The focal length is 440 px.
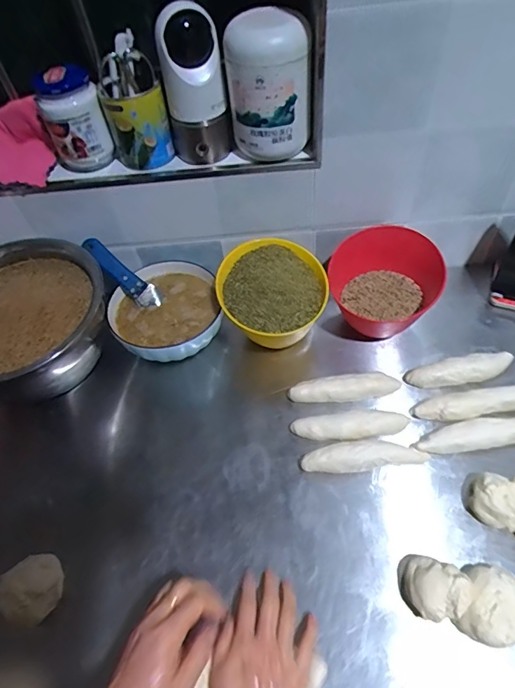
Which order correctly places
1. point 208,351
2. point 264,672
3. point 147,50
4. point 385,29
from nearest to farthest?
point 264,672 < point 385,29 < point 147,50 < point 208,351

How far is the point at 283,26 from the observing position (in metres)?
0.52

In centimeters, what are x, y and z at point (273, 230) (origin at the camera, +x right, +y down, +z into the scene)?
(2.7, -18.8, 73.9)

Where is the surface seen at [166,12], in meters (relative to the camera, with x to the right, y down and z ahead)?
(-0.110, -0.401, 0.539)

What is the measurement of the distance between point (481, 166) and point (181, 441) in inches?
23.06

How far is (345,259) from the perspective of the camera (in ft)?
2.24

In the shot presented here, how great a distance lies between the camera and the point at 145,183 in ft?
2.20

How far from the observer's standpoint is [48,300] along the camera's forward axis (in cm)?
69.4

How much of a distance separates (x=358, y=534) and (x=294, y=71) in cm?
56.7

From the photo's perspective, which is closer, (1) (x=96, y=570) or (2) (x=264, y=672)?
(2) (x=264, y=672)

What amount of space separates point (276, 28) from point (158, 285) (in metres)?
0.39

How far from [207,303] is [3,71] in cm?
51.5

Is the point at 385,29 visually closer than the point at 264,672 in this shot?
No

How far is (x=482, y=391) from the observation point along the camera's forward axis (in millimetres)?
616

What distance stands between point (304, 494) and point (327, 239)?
407 millimetres

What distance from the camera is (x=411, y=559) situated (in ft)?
1.66

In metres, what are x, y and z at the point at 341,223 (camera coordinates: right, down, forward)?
(0.137, -0.195, 0.721)

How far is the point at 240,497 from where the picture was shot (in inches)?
22.93

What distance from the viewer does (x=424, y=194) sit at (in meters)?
0.67

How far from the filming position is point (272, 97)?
0.56 m

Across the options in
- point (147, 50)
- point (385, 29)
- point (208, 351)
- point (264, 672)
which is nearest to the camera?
point (264, 672)

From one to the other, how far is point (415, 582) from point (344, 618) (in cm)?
8.8

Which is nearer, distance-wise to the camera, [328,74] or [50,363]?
[328,74]
